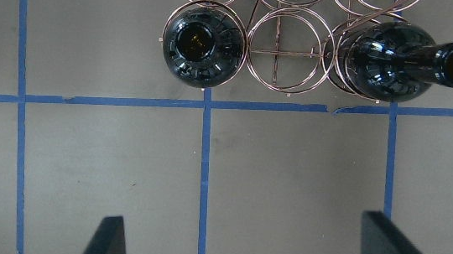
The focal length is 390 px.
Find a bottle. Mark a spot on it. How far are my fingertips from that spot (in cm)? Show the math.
Where the fingertips would meet: pixel (241, 221), depth ≈ 16.0 cm
Bottle: pixel (391, 61), depth ≈ 31.5 cm
Ahead = object depth - fingertip depth = 31.5 - 16.0 = 15.5 cm
Right of the fingertips ≈ 13.3 cm
Down from the fingertips ≈ -7.2 cm
Total distance = √(ahead² + right² + down²) = √(15.5² + 13.3² + (-7.2)²) = 21.7 cm
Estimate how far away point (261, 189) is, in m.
0.51
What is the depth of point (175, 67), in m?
0.34
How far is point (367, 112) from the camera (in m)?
0.50
